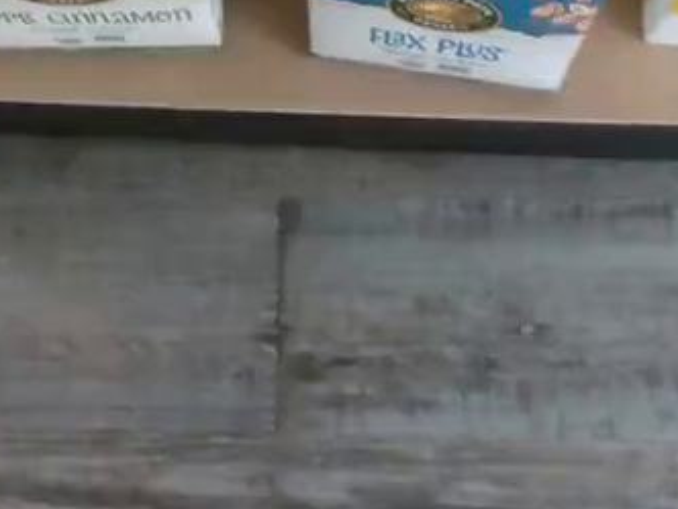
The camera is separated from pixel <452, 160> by 27.2 inches.
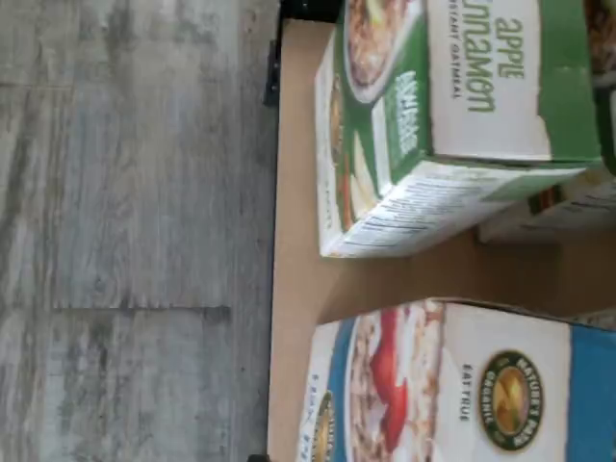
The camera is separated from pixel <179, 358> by 17.2 inches.
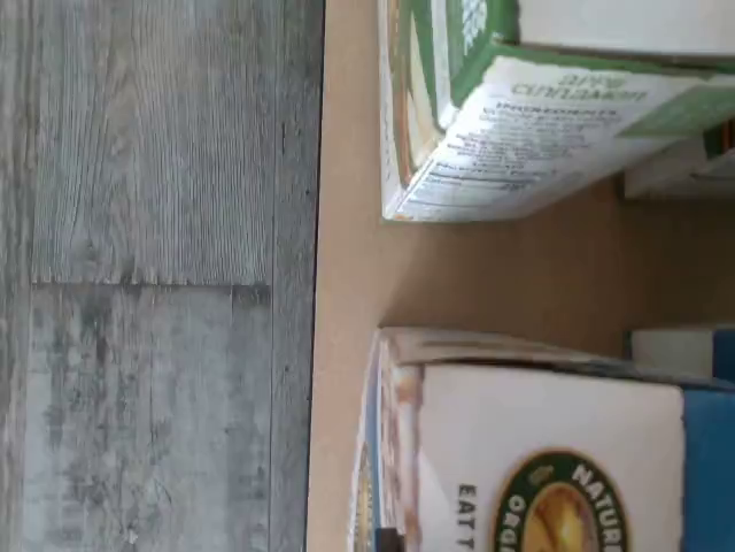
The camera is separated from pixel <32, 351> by 15.0 inches.
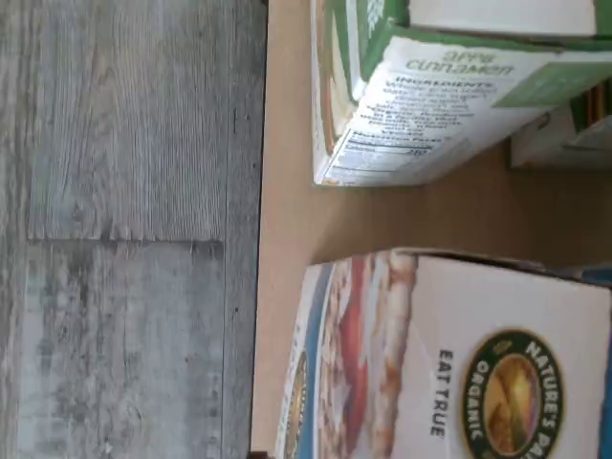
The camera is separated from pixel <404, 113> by 6.9 inches.
